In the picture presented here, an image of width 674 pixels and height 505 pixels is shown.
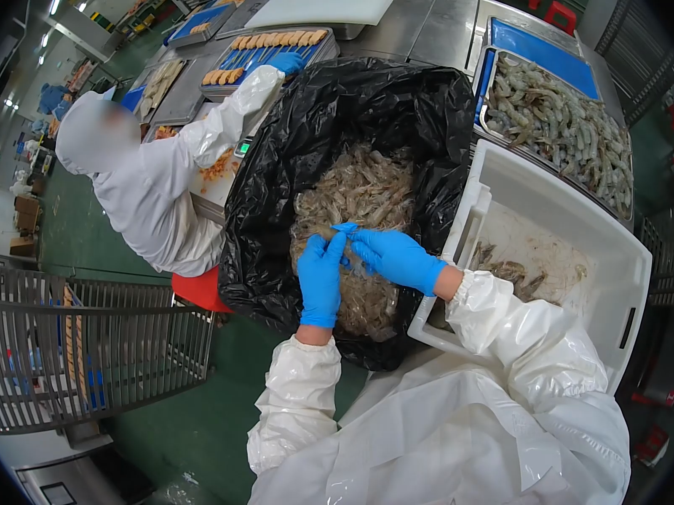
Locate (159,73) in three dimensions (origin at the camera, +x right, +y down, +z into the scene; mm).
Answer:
(-1111, -1115, 1033)

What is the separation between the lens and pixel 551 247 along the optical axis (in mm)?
524

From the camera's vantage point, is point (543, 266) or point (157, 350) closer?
point (543, 266)

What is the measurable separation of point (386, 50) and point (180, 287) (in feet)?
4.379

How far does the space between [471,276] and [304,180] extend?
434 millimetres

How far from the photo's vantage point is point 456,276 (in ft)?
0.999

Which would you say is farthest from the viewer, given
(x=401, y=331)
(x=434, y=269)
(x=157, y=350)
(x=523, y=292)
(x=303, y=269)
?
(x=157, y=350)

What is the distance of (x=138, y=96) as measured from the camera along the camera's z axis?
1.109m

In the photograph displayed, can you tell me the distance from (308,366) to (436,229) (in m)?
0.296

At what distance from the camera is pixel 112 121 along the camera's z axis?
1.307 feet

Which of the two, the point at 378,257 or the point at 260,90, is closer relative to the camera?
the point at 378,257

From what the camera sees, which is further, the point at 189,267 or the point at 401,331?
the point at 189,267

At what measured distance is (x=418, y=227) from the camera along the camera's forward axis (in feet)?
1.427

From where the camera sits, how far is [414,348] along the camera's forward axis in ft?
1.483

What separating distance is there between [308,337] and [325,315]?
0.130 feet

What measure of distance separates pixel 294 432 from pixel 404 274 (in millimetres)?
257

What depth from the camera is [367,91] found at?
473mm

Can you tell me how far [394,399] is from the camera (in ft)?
0.891

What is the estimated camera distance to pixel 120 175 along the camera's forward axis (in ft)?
1.484

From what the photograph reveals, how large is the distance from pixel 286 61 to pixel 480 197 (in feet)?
2.180

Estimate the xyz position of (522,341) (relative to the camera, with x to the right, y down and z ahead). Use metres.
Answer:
(0.234, 0.113, 0.251)

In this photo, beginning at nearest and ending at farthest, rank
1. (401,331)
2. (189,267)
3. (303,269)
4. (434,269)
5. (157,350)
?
(434,269)
(303,269)
(401,331)
(189,267)
(157,350)

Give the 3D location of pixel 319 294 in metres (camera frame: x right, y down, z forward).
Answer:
(-0.023, 0.055, 0.338)
